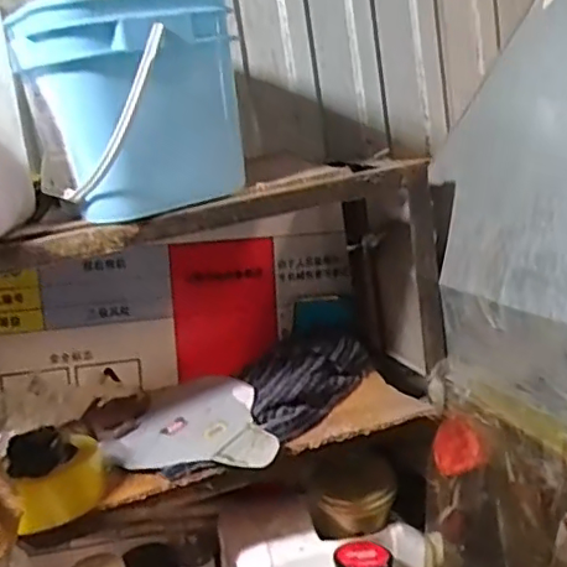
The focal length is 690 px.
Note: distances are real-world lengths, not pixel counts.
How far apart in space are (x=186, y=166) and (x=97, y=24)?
0.528 feet

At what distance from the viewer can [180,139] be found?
0.705m

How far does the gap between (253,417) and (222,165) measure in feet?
0.961

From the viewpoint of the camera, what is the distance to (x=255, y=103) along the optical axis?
1.005 metres

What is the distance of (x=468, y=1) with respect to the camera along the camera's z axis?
41.34 inches

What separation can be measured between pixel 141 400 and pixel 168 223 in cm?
33.8

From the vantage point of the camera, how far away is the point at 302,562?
868 millimetres

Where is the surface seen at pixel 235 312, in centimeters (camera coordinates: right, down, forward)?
(-7.1, 4.3, 102.9)

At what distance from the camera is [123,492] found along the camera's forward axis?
758 millimetres

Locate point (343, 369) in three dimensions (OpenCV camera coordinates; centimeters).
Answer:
(8.1, 11.6, 93.1)

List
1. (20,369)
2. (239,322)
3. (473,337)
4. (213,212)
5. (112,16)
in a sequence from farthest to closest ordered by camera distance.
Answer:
1. (239,322)
2. (20,369)
3. (473,337)
4. (213,212)
5. (112,16)

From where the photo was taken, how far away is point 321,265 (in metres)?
1.051

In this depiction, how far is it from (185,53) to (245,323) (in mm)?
453

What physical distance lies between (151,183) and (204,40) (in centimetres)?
15.2

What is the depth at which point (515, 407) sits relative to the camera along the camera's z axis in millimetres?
714

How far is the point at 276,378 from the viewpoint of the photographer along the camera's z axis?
0.903m

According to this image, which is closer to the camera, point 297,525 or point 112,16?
point 112,16

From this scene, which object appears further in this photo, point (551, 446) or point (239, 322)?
point (239, 322)

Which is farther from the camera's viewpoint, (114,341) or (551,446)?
(114,341)

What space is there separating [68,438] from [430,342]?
437mm

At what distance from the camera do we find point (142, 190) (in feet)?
2.282

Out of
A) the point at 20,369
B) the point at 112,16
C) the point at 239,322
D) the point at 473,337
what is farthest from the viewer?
the point at 239,322

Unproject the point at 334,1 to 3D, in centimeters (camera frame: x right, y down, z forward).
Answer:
(7.5, -41.1, 100.7)
